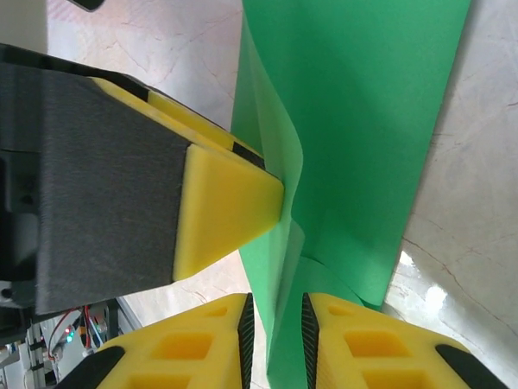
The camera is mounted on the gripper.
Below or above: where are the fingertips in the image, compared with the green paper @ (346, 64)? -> Below
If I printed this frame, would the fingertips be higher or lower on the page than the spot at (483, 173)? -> Lower
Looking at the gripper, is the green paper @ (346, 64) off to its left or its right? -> Right
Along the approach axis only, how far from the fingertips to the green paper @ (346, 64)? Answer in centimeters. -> 4.8 cm
